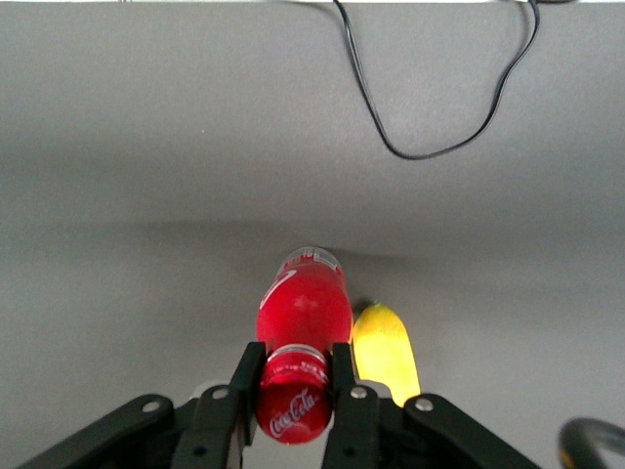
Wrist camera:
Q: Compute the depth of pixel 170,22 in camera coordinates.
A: About 27.9 cm.
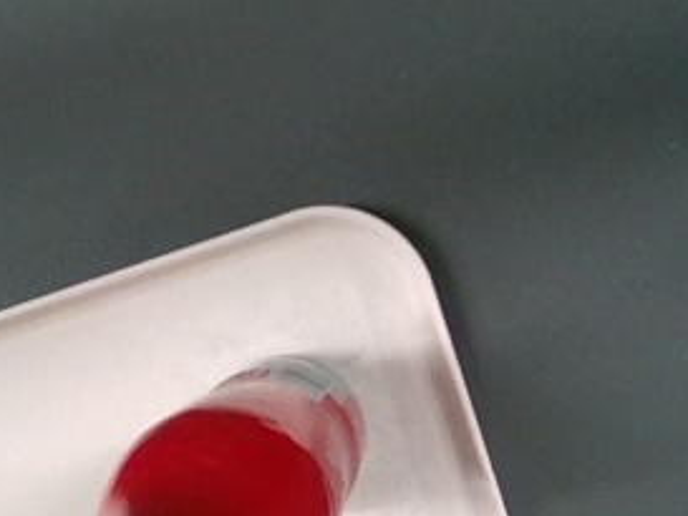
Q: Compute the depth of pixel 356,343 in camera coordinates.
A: About 31.4 cm.
